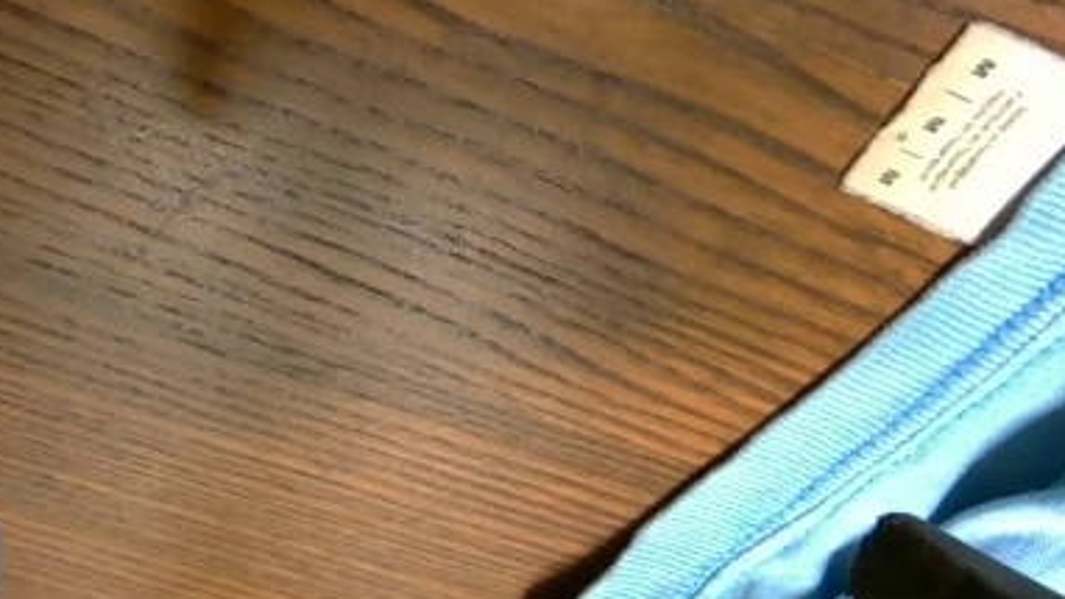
Operator: In an upside-down mirrored copy of this picture, flipped only top to bottom, which half holds the part of the blue cloth near [1035, 419]: left or right?
Robot: right
Operator: Would a gripper nudging the blue cloth near [1035, 419] straight to the image's closest side edge push it right or left?
Robot: right
